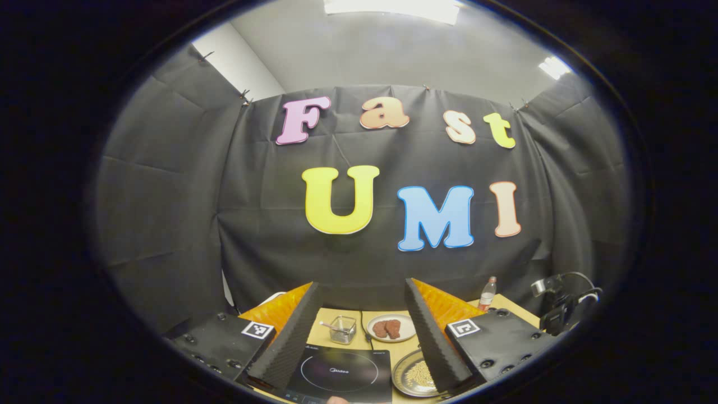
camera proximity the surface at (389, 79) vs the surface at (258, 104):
surface at (258, 104)
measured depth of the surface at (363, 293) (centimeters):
74.6
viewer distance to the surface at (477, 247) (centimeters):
71.0
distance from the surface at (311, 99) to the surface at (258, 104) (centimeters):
40.0
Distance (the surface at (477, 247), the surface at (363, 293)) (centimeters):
60.2
